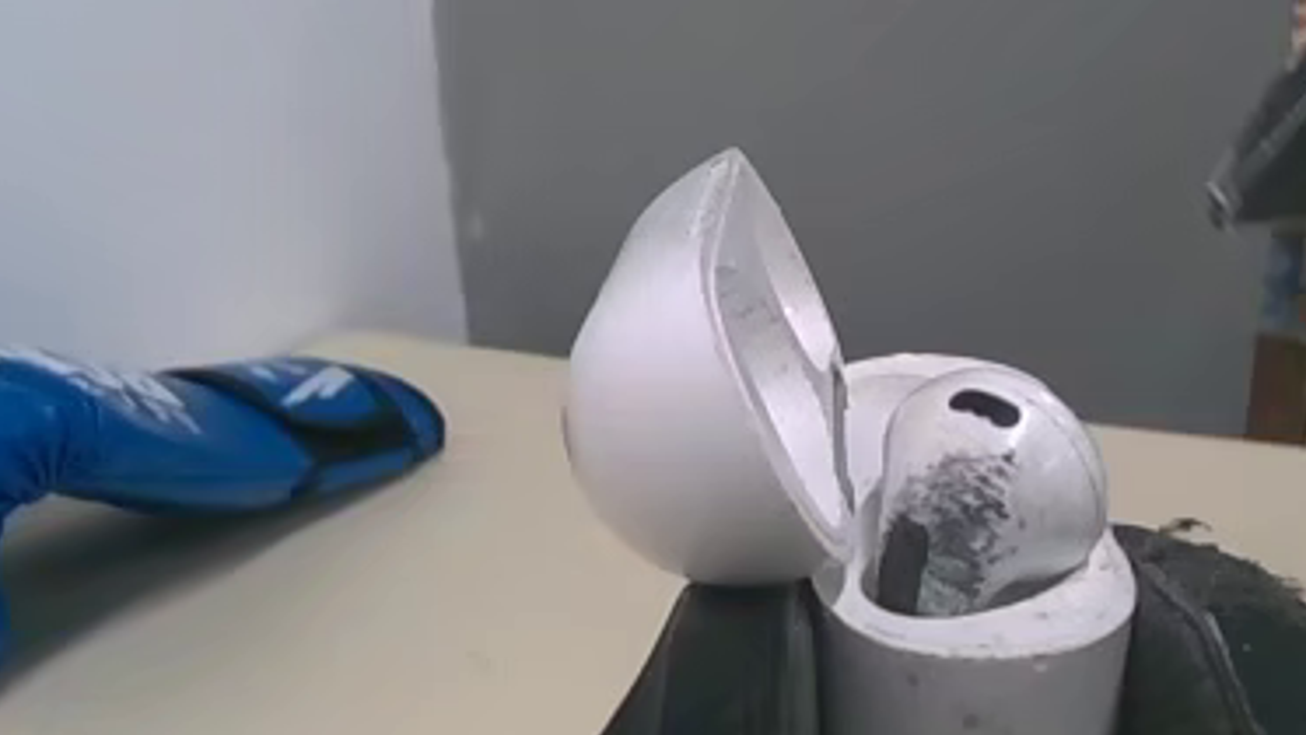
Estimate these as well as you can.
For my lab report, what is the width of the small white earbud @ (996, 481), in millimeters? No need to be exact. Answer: 14 mm.
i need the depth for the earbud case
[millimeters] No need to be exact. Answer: 77 mm.
